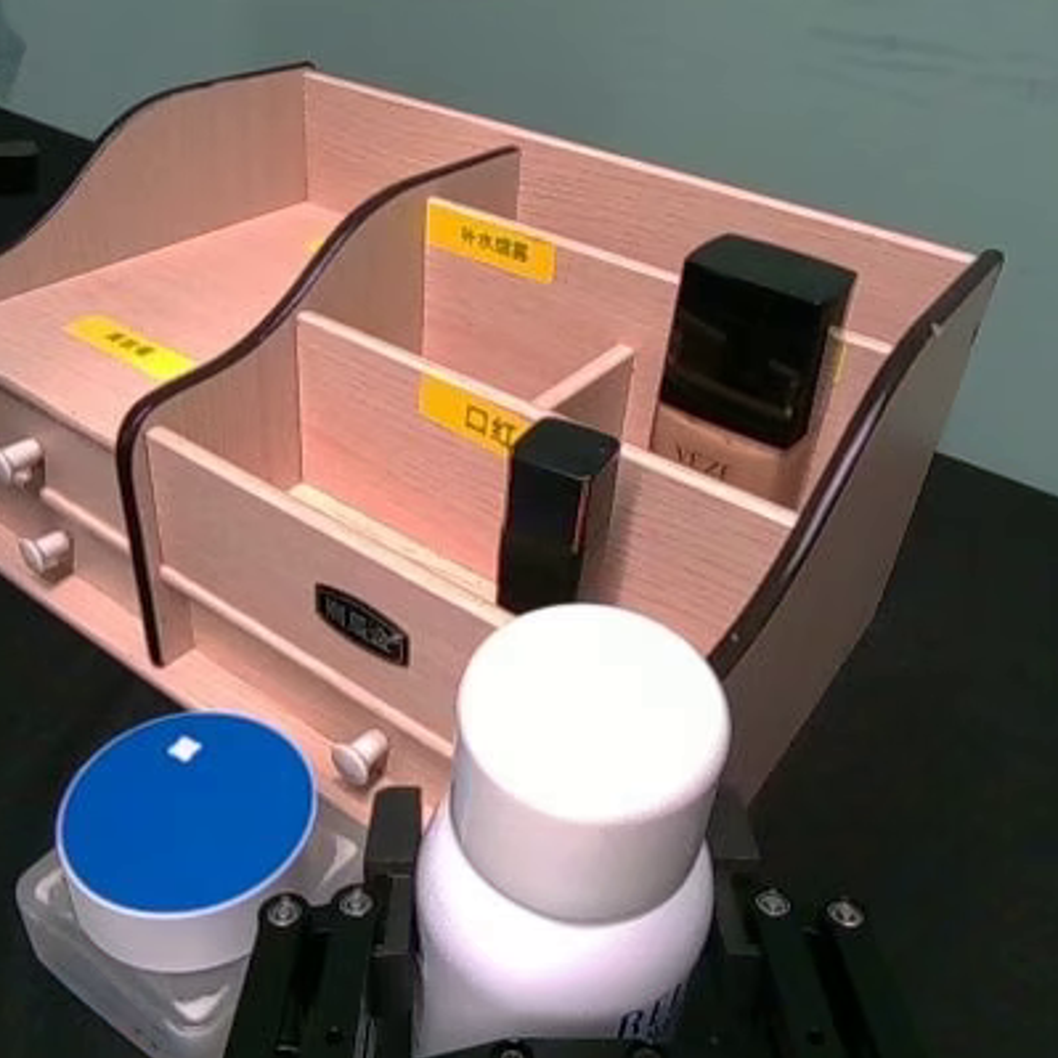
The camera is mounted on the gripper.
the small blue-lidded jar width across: 51 mm
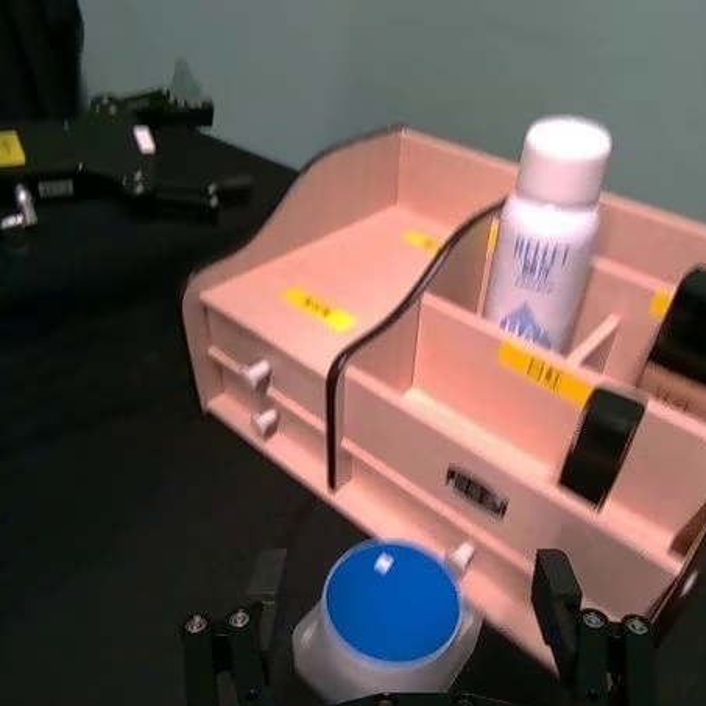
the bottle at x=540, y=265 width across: 40 mm
